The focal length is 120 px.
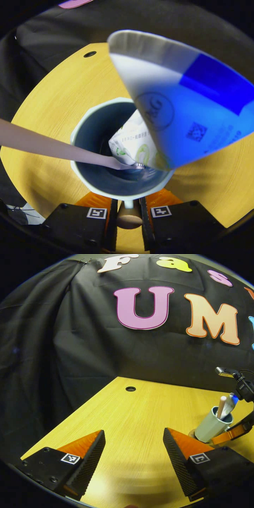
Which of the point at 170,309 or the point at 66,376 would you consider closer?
the point at 170,309

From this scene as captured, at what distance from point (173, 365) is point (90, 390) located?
21.49 inches

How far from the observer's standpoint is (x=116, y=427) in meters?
0.345

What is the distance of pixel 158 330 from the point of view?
507 millimetres

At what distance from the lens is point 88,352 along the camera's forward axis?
63.1 centimetres

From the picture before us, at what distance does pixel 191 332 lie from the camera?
1.506ft

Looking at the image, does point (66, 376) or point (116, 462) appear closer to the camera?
point (116, 462)

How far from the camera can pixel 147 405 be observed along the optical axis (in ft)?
1.533

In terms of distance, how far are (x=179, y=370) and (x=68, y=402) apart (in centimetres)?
76.7

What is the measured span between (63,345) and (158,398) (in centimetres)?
63.8

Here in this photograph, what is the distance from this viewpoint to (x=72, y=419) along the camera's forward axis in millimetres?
358

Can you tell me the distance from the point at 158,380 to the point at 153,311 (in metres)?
0.445

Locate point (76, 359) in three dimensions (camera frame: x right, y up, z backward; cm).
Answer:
(-30.4, 14.4, -63.1)

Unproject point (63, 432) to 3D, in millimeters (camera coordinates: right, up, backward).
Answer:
(-214, -188, -296)

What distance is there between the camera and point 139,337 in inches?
21.77

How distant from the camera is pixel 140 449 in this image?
0.869 ft

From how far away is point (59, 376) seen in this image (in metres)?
0.651

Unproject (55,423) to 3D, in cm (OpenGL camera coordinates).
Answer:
(-52.7, -34.7, -66.1)

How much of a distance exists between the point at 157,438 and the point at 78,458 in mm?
299

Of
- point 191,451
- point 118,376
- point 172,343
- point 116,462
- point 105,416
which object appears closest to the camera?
point 191,451

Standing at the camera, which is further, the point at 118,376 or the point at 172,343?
the point at 118,376

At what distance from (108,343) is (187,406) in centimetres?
55.3

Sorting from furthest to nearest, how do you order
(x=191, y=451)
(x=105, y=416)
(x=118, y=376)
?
(x=118, y=376), (x=105, y=416), (x=191, y=451)
